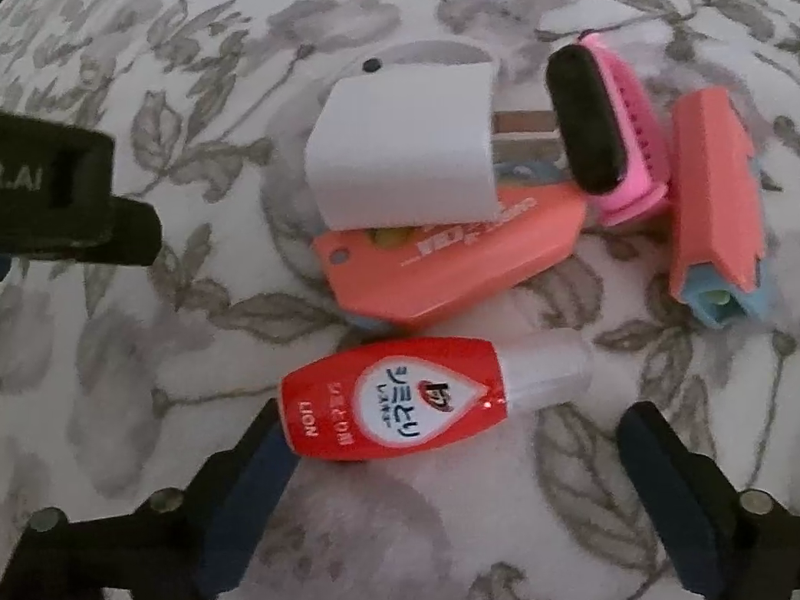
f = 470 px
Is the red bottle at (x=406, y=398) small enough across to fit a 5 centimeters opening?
Yes.
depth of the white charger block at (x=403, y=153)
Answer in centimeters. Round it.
10 centimeters.
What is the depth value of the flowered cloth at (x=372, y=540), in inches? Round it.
4 inches.
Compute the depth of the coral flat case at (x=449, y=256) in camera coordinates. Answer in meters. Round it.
0.11 meters.
